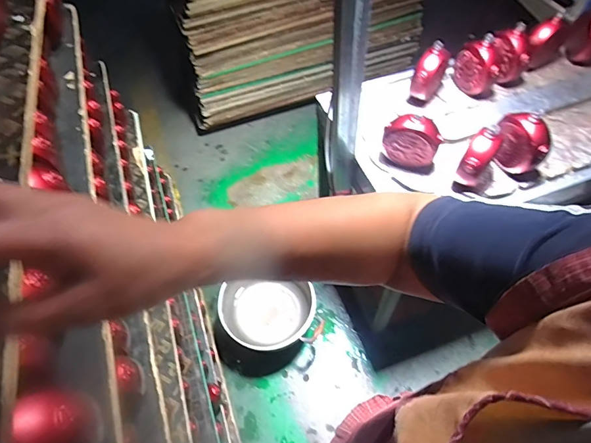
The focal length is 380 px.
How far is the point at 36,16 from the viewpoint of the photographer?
0.58 metres

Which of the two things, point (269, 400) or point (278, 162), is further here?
point (278, 162)

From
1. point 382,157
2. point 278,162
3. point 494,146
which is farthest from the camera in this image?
point 278,162

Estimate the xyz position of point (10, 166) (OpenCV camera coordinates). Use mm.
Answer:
(-308, -59, 398)

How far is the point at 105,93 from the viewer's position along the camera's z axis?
1.02 m

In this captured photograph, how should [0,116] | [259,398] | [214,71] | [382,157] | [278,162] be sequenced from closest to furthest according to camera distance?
[0,116] → [382,157] → [259,398] → [214,71] → [278,162]

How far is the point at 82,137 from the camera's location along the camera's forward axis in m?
0.68

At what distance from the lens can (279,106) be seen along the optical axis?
2029 millimetres

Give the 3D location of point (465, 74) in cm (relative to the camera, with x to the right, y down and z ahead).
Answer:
(48.9, -42.4, 109.8)

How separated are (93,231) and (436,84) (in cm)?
107.5

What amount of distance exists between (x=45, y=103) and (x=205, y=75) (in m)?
1.16

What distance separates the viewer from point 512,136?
888 mm

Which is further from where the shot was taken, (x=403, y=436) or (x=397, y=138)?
(x=397, y=138)

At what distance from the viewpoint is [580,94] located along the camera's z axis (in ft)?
3.62

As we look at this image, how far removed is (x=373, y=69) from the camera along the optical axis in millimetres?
2124

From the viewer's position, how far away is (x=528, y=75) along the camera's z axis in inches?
45.94

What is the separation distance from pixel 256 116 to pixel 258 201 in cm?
56.8

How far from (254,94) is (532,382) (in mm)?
1864

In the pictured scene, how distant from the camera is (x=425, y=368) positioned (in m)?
1.32

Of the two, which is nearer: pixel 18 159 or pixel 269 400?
pixel 18 159

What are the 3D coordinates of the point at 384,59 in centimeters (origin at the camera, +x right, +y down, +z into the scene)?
(48.3, -88.6, 206.9)

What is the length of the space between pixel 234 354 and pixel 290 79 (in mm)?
1327

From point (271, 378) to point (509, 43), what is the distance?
126.9 cm
